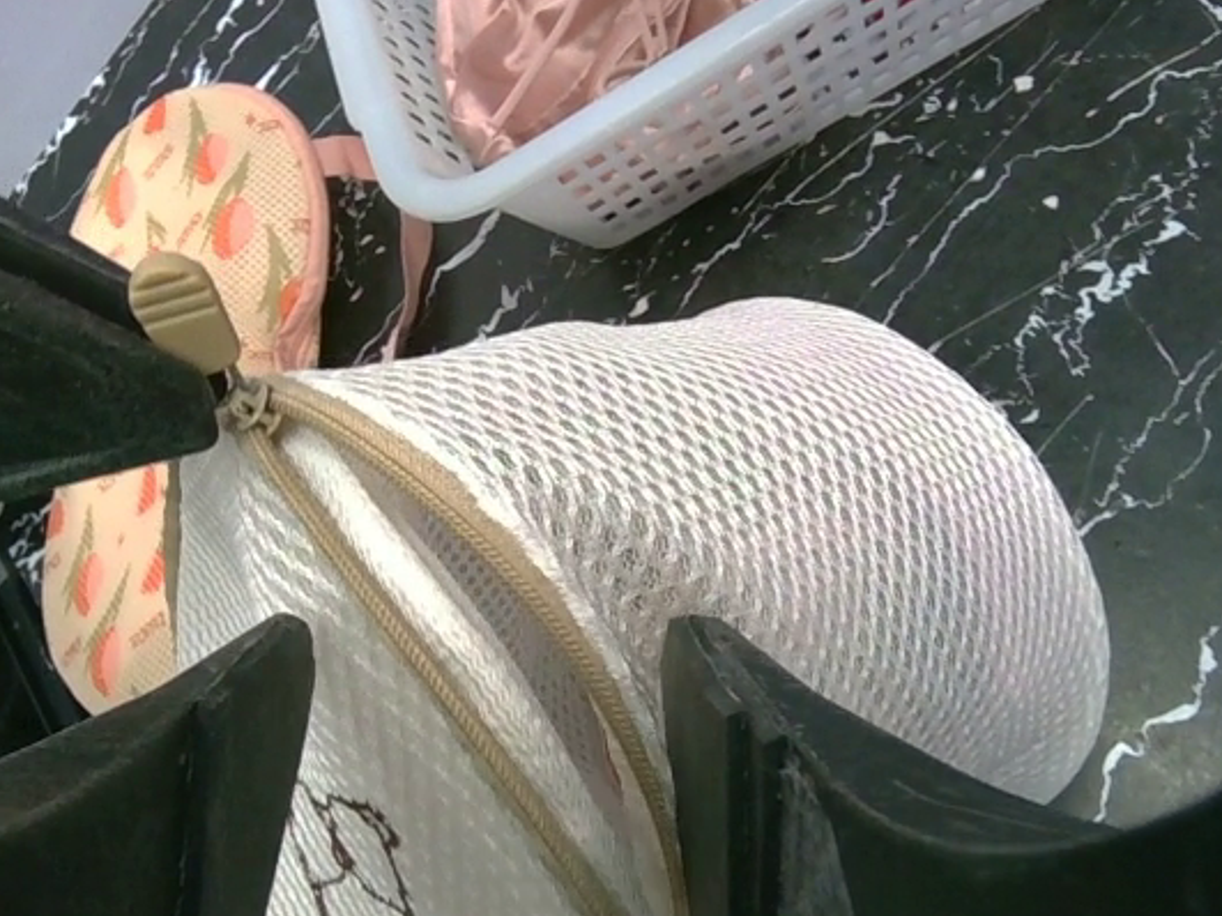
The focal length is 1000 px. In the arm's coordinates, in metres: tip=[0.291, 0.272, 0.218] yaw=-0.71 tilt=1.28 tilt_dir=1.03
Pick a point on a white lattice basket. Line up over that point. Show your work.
White lattice basket: pixel (670, 146)
Going straight down, the gripper lands at: (484, 633)
Offset right in the picture ~ -0.009 m (measured in the arm's xy plane; from this camera angle, the point appears right of the landing spot)
Offset up in the picture ~ 0.197 m
Picture right, in the arm's axes = (cos(yaw), sin(yaw)) = (cos(-0.71), sin(-0.71)) = (0.758, -0.652)
Picture up, in the arm's axes = (-sin(yaw), cos(yaw)) = (0.652, 0.758)
Move = offset right * picture right + offset up * picture up = -0.009 * (0.758, -0.652) + 0.197 * (0.652, 0.758) = (0.122, 0.155) m
New position = tip + move = (0.291, 0.272) + (0.122, 0.155) = (0.413, 0.427) m
Distance to move = sqrt(0.122**2 + 0.155**2) = 0.197 m
Already lined up (within 0.02 m)? 0.197 >= 0.02, so no
